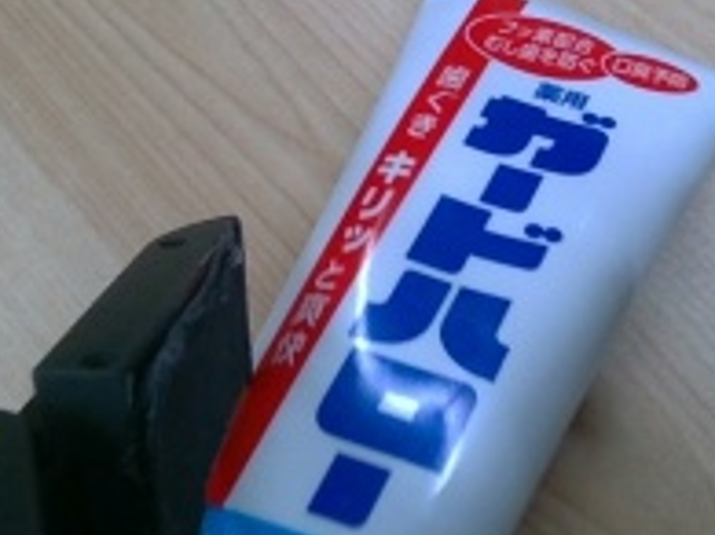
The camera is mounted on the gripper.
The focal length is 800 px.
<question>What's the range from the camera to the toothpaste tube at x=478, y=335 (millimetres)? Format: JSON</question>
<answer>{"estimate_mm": 105}</answer>
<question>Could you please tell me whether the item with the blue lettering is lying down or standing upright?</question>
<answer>Lying down</answer>
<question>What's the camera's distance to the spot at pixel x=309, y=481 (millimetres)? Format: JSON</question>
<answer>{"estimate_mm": 97}</answer>
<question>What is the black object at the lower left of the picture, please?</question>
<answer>A gripper finger</answer>
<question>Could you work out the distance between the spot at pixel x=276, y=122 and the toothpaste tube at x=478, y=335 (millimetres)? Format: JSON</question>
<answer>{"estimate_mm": 64}</answer>
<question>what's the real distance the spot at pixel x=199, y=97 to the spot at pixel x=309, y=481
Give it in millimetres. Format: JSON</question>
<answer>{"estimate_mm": 82}</answer>
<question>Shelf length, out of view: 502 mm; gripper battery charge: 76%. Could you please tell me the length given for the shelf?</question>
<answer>502 mm</answer>
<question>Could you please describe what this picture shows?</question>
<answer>A white toothpaste tube with blue Japanese lettering and a red stripe lies on a light wood-grain surface, with a black gripper finger beside it.</answer>
